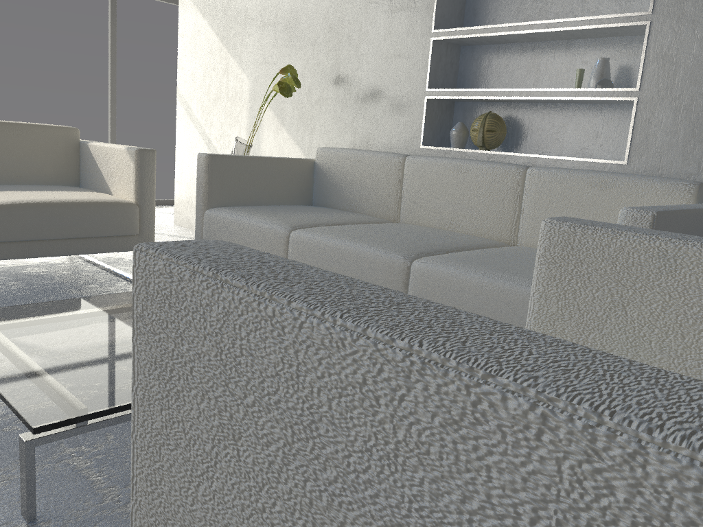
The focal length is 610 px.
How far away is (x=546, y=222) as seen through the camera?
94 centimetres

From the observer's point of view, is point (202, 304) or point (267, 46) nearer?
point (202, 304)

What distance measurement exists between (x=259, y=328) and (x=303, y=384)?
0.16 feet

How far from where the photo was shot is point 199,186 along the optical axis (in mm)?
2605

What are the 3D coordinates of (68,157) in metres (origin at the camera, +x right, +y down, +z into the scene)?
(-1.36, -0.51, 2.93)

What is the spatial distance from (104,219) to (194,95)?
6.11ft

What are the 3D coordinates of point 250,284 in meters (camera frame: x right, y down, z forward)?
(-0.06, 0.01, 0.38)

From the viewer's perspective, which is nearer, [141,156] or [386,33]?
[141,156]

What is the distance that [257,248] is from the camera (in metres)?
2.33

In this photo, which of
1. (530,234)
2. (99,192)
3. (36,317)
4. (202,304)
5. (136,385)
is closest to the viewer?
(202,304)

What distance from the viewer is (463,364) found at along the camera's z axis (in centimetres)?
27

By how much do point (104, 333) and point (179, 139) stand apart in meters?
3.06

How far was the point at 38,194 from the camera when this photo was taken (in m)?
2.45

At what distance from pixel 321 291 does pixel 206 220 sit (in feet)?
7.48

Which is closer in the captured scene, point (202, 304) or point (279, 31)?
point (202, 304)

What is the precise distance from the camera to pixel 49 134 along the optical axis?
112 inches

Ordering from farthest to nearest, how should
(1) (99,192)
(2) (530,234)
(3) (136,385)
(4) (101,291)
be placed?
(1) (99,192)
(4) (101,291)
(2) (530,234)
(3) (136,385)

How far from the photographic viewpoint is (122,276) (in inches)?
109

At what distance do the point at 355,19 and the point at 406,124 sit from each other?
2.06 feet

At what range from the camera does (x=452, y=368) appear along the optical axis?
27cm

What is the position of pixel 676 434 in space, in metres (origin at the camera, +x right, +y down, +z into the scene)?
(0.11, 0.06, 0.21)

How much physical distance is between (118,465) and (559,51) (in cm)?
225

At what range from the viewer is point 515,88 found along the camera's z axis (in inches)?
95.7
